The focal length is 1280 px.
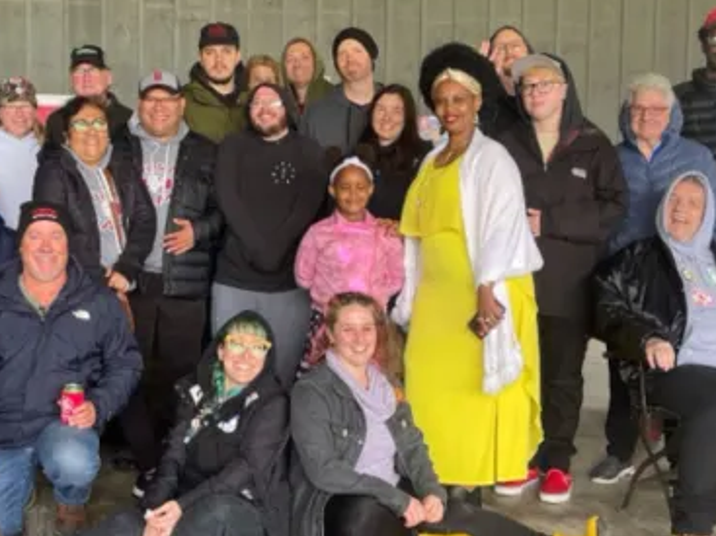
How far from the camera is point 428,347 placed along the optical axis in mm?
4394

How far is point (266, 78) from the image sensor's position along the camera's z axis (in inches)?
215

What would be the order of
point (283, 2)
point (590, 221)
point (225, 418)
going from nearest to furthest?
1. point (225, 418)
2. point (590, 221)
3. point (283, 2)

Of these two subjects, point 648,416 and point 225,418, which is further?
point 648,416

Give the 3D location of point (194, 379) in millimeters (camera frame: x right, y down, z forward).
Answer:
(-505, 343, 3929)

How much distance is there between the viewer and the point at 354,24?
33.5 ft

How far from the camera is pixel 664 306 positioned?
14.4ft

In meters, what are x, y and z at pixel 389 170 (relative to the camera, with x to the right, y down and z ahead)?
(0.12, -0.38, 4.97)

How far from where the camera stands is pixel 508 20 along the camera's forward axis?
10.7 m

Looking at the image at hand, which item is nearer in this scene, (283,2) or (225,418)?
(225,418)

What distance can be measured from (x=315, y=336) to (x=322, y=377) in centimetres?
48

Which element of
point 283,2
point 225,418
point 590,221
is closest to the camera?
point 225,418

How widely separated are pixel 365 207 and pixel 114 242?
3.03ft

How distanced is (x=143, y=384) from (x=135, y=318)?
0.25 meters

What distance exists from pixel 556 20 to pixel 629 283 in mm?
6703

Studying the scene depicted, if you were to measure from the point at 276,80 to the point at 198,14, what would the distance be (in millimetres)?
4677

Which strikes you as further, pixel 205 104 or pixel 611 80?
pixel 611 80

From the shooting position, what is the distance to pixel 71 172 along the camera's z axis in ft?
14.8

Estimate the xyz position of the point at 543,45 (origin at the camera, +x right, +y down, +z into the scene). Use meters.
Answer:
(1.52, -1.84, 10.78)

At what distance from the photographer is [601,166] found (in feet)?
15.1

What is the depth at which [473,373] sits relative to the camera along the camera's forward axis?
14.2 ft

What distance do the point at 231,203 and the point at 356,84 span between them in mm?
961

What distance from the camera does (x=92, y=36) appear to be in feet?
31.8
